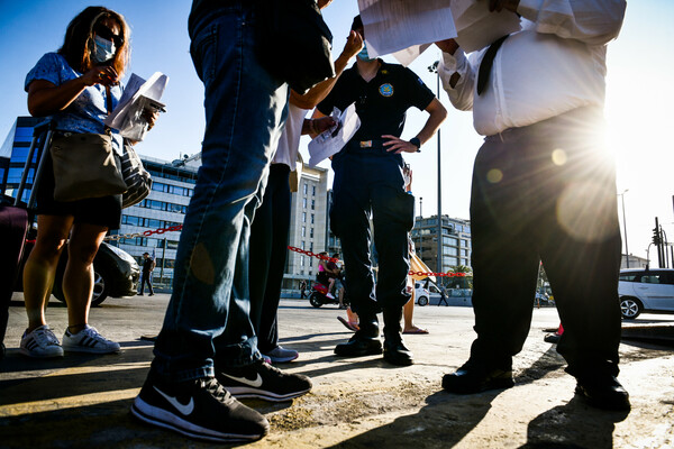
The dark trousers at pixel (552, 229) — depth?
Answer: 5.0 ft.
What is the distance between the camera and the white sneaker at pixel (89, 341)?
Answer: 5.9 ft.
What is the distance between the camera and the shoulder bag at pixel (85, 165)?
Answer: 5.8 ft.
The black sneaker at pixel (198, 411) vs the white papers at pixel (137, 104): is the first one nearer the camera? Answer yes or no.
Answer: Yes.
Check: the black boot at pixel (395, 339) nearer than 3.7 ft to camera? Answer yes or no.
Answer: No.
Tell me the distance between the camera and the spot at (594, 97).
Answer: 5.0 ft.
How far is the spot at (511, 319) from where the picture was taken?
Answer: 5.2 ft.
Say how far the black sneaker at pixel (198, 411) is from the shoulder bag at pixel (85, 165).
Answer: 3.8 ft.
